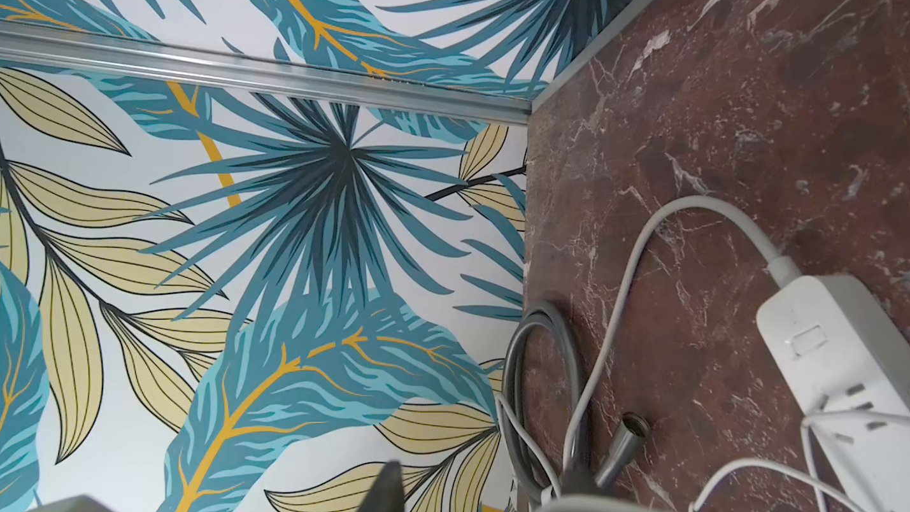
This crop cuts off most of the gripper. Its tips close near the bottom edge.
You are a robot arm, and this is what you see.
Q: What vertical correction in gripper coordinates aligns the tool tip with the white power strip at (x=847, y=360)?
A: down by 3.5 cm
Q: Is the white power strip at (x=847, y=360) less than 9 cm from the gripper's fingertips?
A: no
